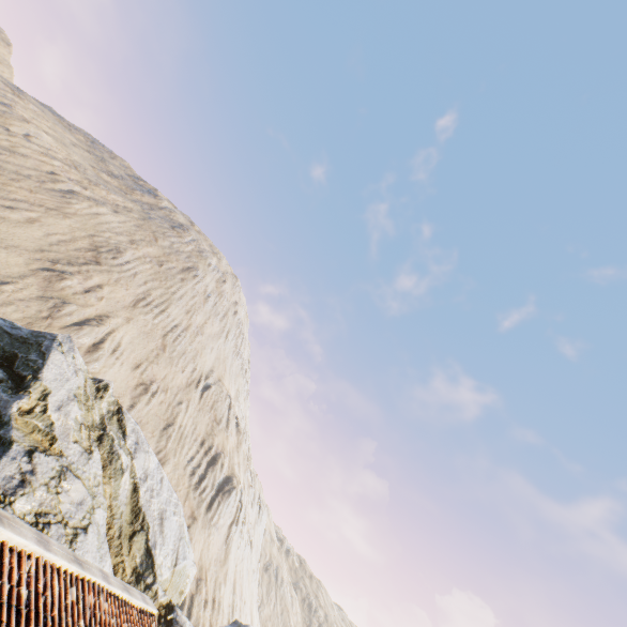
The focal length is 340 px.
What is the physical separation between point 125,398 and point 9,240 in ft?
56.8

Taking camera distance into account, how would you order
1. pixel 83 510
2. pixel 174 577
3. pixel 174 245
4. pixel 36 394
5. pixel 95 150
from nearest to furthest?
pixel 83 510
pixel 36 394
pixel 174 577
pixel 174 245
pixel 95 150

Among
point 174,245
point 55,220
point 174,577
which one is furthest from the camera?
point 174,245

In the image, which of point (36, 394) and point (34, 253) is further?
point (34, 253)

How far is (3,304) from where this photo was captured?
26.1 m

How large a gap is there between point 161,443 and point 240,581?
18969mm

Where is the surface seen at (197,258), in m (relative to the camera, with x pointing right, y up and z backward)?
(-23.04, 10.57, -67.26)

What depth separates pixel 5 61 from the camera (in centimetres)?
7675

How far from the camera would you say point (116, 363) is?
3461 cm

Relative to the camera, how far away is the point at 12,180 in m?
35.3

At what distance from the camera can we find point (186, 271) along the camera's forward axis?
2347 inches

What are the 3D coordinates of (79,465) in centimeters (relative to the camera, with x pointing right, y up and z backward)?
(-846, -549, -1216)

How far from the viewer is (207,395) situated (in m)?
50.4

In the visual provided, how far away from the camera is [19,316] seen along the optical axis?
2677 cm

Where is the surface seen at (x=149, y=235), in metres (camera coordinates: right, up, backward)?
(-26.51, 12.22, -55.22)

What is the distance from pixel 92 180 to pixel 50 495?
54134 millimetres

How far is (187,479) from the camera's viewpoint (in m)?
36.4

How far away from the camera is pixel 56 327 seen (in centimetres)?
2925

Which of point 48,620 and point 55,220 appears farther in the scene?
point 55,220

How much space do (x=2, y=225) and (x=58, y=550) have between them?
36922 millimetres

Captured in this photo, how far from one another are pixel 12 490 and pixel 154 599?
7.10 m

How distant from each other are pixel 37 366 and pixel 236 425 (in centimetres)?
4689

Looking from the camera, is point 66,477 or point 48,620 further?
point 66,477
